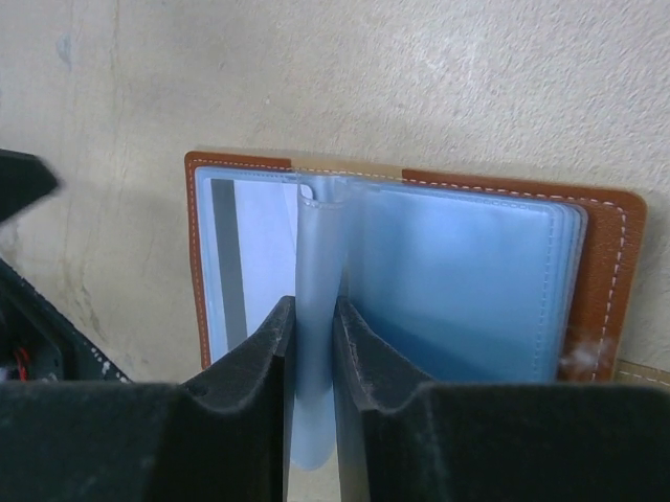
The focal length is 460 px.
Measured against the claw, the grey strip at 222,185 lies left.
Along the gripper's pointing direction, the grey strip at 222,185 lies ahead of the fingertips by 4.8cm.
